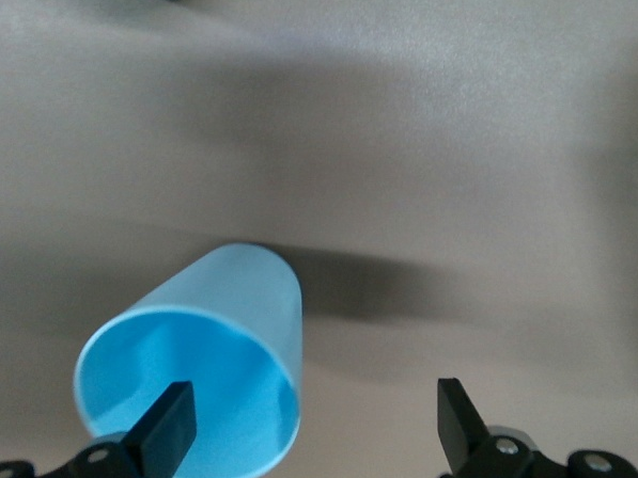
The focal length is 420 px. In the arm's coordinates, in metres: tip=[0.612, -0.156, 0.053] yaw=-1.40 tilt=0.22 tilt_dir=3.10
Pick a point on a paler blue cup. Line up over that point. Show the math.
Paler blue cup: at (136, 354)
Spot straight below the gripper: (328, 305)
Error right in the picture ≈ -0.075 m
Error up in the picture ≈ 0.008 m (measured in the arm's xy plane; from this camera angle, the point appears below the landing spot)
Picture right, in the arm's axes = (cos(yaw), sin(yaw)) = (cos(-1.40), sin(-1.40)) = (0.170, -0.985)
Picture up, in the arm's axes = (-sin(yaw), cos(yaw)) = (0.985, 0.170)
Move = error right × picture right + error up × picture up = -0.075 × (0.170, -0.985) + 0.008 × (0.985, 0.170) = (-0.005, 0.075) m
New position = tip + move = (0.612, -0.156) + (-0.005, 0.075) = (0.607, -0.081) m
Length of the move = √((-0.005)² + 0.075²) = 0.075 m
Lined up before the move (within 0.02 m)? 0.075 ≥ 0.02, so no
